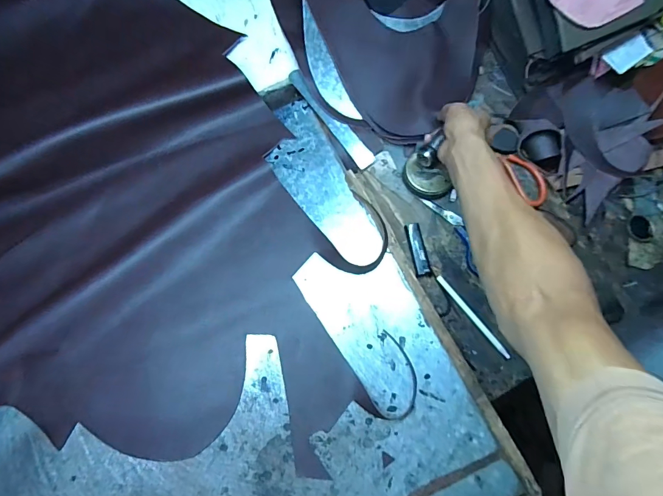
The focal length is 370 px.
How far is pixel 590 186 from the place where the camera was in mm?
597

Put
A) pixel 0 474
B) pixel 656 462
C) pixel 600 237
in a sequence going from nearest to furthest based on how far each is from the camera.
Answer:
pixel 656 462 → pixel 0 474 → pixel 600 237

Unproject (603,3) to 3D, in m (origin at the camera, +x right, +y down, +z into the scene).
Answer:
(0.373, -0.336, 0.528)

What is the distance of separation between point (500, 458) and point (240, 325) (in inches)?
14.63

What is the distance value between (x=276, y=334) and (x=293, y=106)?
1.196ft

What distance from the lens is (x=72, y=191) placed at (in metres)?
0.533

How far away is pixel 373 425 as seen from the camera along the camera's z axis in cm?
47.4

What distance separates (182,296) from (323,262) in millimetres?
210

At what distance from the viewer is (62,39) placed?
0.582m

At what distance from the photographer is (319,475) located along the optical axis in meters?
0.461

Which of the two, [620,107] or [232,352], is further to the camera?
[620,107]

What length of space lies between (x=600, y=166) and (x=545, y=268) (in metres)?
0.380

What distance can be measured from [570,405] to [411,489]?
0.965 feet

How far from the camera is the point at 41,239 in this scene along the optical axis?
0.525m

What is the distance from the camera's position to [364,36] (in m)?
0.611

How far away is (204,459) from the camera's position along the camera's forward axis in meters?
0.464

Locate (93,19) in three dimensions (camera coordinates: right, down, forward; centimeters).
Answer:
(-39.6, -37.9, 59.9)

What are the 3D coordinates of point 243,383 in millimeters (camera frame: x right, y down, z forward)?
(-120, 184, 492)

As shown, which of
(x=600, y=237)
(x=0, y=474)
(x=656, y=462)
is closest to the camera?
(x=656, y=462)

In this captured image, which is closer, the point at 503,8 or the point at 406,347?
the point at 406,347

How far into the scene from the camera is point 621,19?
0.534 m

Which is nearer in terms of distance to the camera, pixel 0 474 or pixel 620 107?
pixel 0 474

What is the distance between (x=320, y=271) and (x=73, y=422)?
387mm
